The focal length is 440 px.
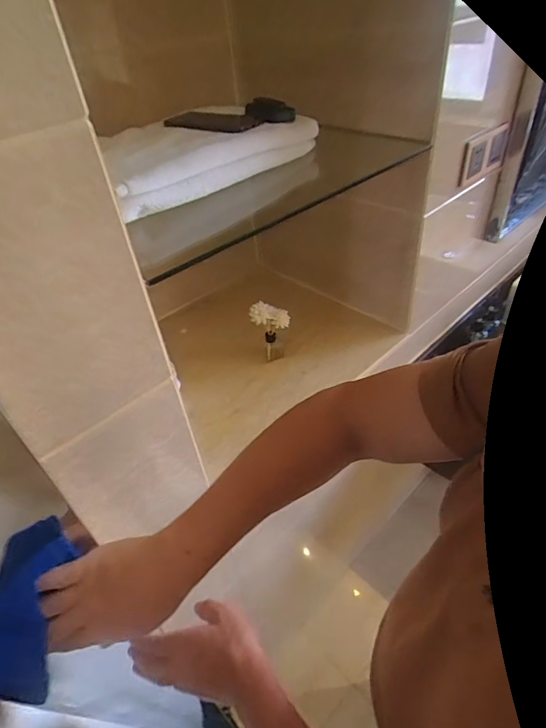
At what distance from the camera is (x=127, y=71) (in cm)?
100.4

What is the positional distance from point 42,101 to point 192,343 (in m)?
0.69

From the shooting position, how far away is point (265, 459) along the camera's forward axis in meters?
0.45

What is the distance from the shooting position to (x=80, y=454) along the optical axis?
0.51 meters

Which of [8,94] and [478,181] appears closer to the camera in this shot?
[8,94]

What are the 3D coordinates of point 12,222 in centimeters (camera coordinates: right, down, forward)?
(-21.7, -11.7, 36.5)

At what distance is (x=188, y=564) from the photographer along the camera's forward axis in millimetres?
424

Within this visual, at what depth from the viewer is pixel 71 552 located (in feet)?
1.42

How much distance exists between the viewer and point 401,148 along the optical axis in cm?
80.3

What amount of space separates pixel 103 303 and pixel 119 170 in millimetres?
290

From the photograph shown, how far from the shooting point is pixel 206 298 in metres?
1.17

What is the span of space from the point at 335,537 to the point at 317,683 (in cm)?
42.4

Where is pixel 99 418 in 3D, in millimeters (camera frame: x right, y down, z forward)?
(-200, 63, 509)

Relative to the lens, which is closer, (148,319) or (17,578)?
(17,578)

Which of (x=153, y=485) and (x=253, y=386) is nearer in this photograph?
(x=153, y=485)

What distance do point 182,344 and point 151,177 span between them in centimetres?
47.3

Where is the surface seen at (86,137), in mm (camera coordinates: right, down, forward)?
(-159, -193, 375)

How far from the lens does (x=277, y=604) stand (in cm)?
137.2

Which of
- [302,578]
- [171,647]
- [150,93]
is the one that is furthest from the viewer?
[302,578]

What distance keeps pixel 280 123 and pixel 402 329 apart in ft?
2.66

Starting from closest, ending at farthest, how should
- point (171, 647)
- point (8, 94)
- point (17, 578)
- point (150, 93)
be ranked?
point (8, 94) → point (17, 578) → point (171, 647) → point (150, 93)

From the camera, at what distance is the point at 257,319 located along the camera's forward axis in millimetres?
892
